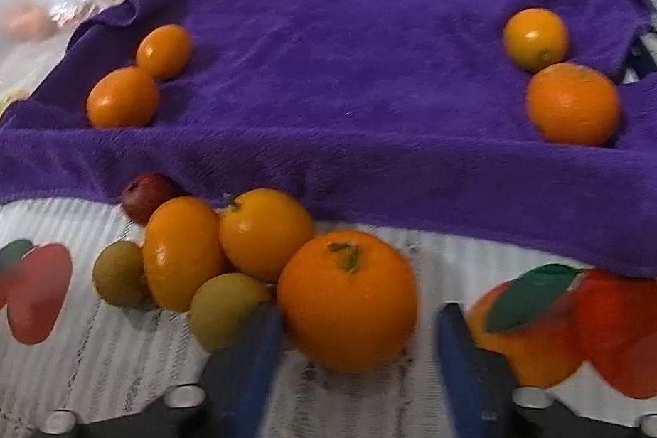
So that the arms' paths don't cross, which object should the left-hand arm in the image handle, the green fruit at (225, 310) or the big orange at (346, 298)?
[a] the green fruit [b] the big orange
a
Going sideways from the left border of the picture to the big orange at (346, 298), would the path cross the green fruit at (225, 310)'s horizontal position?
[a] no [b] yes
b
